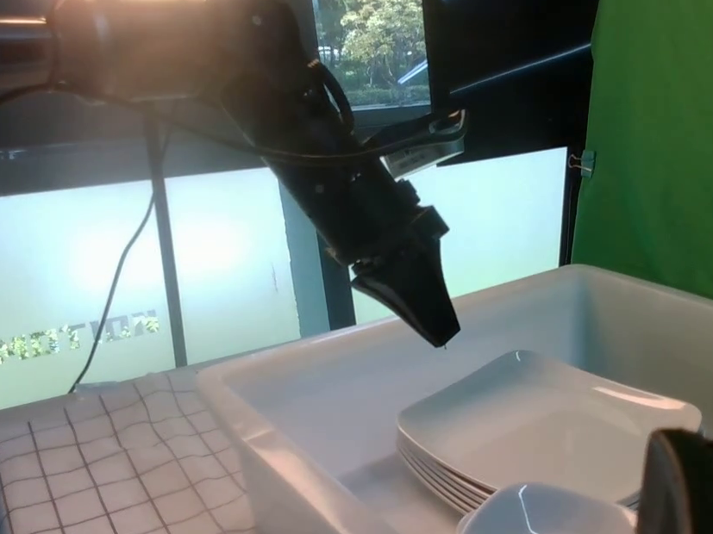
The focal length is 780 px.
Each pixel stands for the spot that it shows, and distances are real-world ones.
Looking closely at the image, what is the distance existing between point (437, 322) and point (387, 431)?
0.291m

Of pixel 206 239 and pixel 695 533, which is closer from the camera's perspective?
pixel 695 533

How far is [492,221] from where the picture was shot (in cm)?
130.7

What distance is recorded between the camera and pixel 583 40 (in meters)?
1.191

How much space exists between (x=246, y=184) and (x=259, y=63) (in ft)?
2.143

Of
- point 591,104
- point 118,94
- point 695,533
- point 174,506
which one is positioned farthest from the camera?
point 591,104

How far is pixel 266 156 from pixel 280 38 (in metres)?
0.070

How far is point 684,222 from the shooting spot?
0.927m

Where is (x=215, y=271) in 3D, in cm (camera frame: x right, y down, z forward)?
(-19.7, 0.7, 112.2)

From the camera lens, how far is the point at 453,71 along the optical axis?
4.194 ft

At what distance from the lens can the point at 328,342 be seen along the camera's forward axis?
2.382 ft

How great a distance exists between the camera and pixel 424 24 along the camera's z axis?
126.1 centimetres

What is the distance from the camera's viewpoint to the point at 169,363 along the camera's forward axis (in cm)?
112.7

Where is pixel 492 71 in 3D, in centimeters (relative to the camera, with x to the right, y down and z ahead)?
(22.0, -31.6, 125.8)

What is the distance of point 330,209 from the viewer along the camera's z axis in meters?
0.486

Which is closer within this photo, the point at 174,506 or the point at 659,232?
the point at 174,506

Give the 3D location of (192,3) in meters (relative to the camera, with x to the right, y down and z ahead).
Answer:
(-0.091, -0.147, 0.452)

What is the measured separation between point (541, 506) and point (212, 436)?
0.429m

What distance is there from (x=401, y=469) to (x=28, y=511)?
0.356 metres

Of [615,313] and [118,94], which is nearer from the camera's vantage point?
[118,94]

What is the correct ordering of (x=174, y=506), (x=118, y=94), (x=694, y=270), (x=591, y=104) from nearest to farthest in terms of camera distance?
1. (x=118, y=94)
2. (x=174, y=506)
3. (x=694, y=270)
4. (x=591, y=104)

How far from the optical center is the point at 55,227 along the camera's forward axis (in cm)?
101.4

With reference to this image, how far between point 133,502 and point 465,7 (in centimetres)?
87.7
